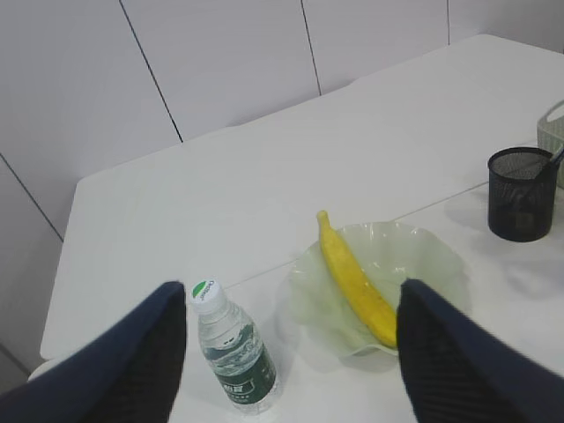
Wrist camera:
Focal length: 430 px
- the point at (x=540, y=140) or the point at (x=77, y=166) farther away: point at (x=77, y=166)
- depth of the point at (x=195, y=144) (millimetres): 1106
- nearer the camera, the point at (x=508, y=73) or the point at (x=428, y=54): point at (x=508, y=73)
